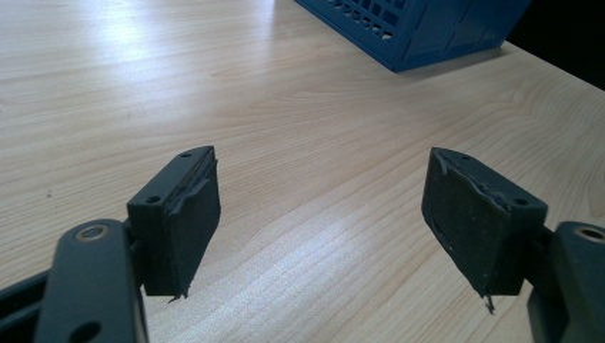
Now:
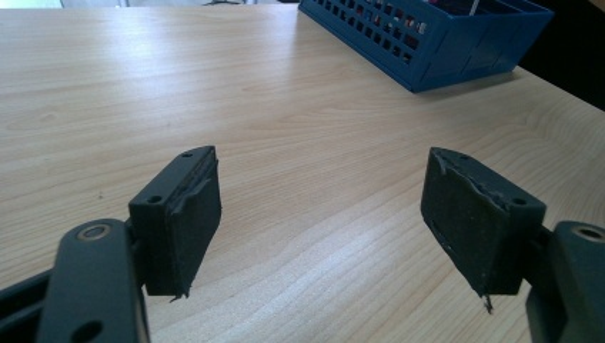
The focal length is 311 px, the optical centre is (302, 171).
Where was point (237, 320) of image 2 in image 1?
[194, 321]
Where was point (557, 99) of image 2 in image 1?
[545, 74]
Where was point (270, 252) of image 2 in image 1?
[233, 247]
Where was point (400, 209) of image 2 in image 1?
[375, 196]
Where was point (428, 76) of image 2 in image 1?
[410, 54]
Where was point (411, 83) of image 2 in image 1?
[392, 62]
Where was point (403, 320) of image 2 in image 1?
[372, 314]
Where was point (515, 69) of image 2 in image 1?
[504, 44]
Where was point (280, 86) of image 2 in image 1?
[252, 70]
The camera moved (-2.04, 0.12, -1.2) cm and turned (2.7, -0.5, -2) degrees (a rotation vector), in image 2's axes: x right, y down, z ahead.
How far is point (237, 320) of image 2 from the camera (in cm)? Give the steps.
In image 1: (194, 321)
Lens distortion: small
Without the rotation = (194, 321) rotated by (-2.7, 0.5, 2) degrees = (189, 335)
Disparity in x = 189 − 237 = -48 px
Pixels from centre = 189 − 302 = -113 px
Depth = (focal length × move right − pixels from centre × move ahead) ÷ disparity = (311 × (-2.04) − (-113) × (-1.2)) ÷ (-48) = (-634.44 − 135.6) ÷ (-48) = -770.04 ÷ (-48) = 16.0 cm
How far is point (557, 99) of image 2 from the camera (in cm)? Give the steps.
In image 1: (545, 74)
Lens distortion: small
Without the rotation = (545, 74) rotated by (-2.7, 0.5, 2) degrees = (549, 98)
Disparity in x = 549 − 557 = -8 px, too small to triangulate
Depth ≈ 43.9 cm
